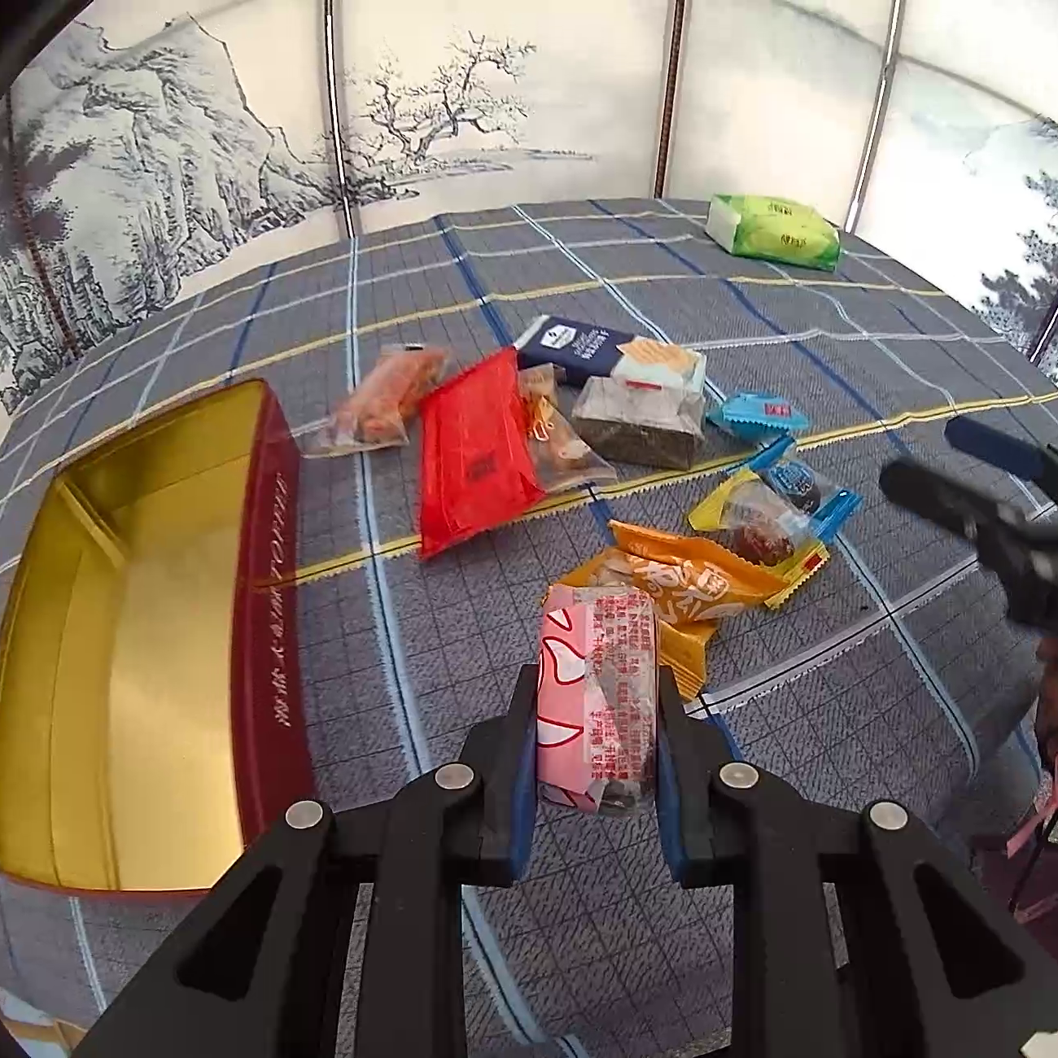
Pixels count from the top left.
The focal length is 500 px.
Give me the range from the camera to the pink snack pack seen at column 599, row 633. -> 10.5 centimeters.
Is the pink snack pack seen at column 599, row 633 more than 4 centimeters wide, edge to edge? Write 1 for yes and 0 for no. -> 0
